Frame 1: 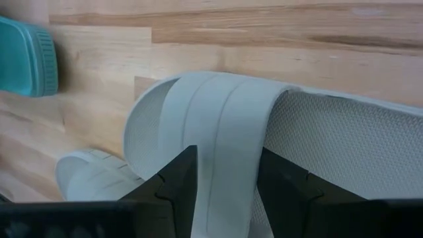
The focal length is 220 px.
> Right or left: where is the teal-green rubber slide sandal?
left
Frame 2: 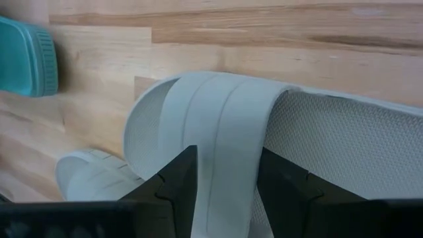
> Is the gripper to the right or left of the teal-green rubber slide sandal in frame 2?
right
